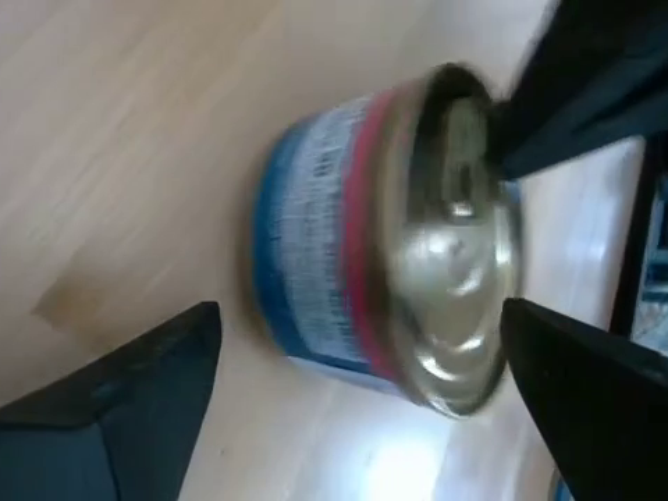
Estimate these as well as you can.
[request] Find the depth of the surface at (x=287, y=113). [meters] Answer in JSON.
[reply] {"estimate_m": 0.135}
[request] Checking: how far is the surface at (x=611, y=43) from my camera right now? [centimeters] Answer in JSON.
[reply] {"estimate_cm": 12.1}
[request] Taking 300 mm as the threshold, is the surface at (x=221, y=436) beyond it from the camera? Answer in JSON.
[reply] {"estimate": false}
